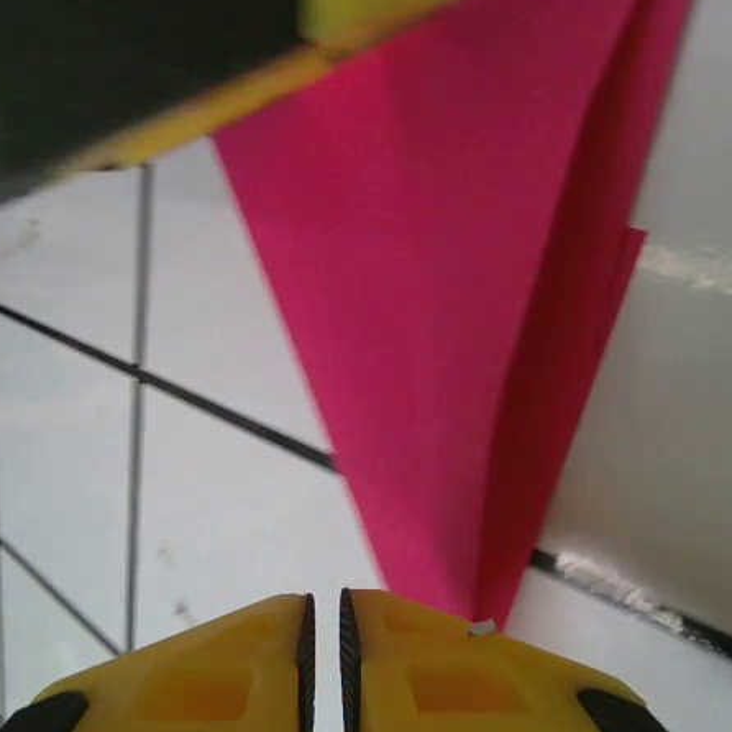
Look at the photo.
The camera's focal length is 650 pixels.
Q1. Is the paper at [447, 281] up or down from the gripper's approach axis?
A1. up

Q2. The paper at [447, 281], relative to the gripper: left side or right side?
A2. right

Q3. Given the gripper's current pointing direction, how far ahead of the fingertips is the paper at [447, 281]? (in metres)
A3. 0.041 m

